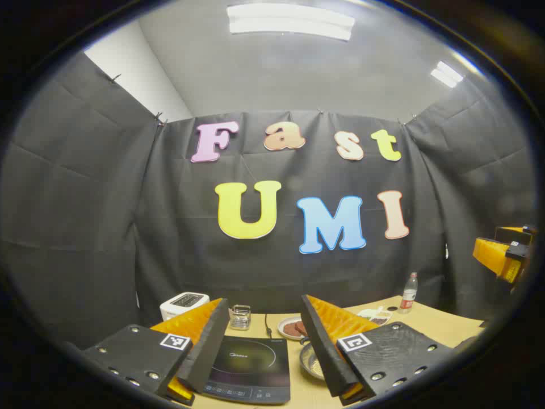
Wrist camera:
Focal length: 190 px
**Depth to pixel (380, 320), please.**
0.52 meters

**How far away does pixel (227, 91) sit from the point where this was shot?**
1.91 meters

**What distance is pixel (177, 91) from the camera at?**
1.79 meters

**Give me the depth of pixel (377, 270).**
0.84 meters

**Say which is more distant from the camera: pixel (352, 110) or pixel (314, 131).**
Pixel (352, 110)

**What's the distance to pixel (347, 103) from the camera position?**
1.95 meters

